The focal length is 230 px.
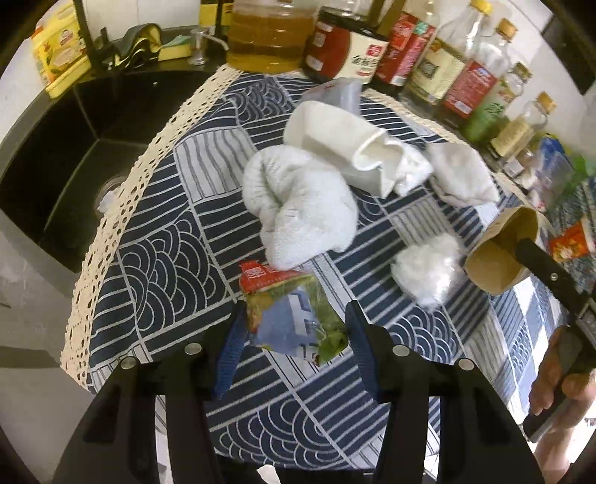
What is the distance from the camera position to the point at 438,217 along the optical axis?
21.4 cm

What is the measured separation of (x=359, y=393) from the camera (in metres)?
0.14

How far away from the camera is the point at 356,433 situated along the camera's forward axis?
12.8 cm

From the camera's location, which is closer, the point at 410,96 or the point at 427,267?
the point at 427,267

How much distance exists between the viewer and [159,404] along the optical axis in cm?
10.7

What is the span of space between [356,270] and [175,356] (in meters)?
0.14

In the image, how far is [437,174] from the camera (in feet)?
0.68

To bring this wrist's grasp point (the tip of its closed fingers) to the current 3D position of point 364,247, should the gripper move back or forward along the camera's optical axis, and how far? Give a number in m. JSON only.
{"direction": "forward", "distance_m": 0.052}

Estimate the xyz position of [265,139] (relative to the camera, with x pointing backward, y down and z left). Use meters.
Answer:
(-0.203, -0.106, 0.033)

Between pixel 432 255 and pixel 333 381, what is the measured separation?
11.2cm

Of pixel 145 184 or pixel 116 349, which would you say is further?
pixel 145 184

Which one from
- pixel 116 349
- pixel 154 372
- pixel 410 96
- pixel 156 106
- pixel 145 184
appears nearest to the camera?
pixel 154 372

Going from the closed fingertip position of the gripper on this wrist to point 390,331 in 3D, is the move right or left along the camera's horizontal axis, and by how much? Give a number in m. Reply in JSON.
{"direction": "right", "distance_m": 0.071}

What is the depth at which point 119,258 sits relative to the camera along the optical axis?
13.6 centimetres

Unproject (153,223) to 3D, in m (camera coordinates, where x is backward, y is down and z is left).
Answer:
(-0.152, -0.019, 0.113)

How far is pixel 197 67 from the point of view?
0.793 ft

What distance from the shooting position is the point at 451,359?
6.37 inches

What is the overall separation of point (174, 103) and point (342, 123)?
0.33 m

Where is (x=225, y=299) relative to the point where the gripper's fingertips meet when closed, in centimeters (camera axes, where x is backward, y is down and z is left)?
(-1.8, 0.0, 5.0)

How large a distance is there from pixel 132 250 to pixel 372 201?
209 millimetres

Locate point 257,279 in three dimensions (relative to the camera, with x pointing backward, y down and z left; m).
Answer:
(-0.123, 0.016, 0.023)

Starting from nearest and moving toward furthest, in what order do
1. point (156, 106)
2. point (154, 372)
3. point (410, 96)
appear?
point (154, 372), point (410, 96), point (156, 106)

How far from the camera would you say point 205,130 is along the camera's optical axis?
0.620 feet

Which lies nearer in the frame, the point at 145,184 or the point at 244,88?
the point at 145,184

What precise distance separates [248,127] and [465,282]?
275 millimetres

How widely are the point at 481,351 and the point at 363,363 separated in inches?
7.86

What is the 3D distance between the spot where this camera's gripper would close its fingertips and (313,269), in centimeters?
4.3
